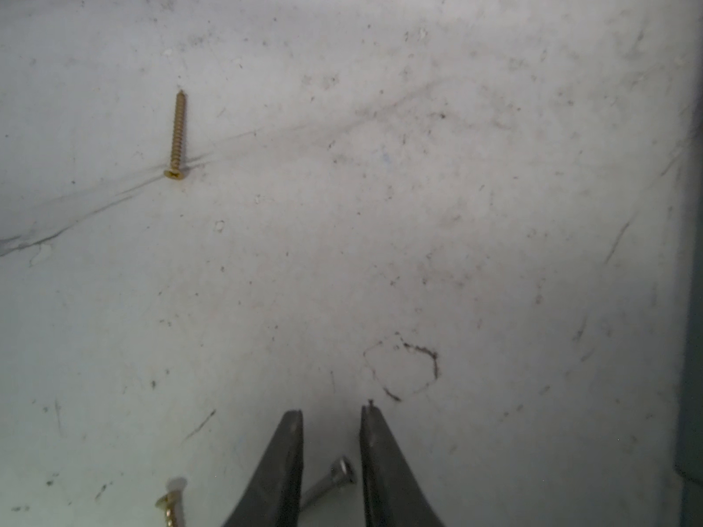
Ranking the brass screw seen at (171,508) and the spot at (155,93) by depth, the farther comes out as the spot at (155,93).
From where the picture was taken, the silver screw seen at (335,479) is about 0.10 metres away.
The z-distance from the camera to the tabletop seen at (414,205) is 0.11 metres.
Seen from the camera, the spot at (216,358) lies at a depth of 0.10 metres.
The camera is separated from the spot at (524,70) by 0.12 metres.
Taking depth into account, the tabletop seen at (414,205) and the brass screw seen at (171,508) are 0.13 metres apart.
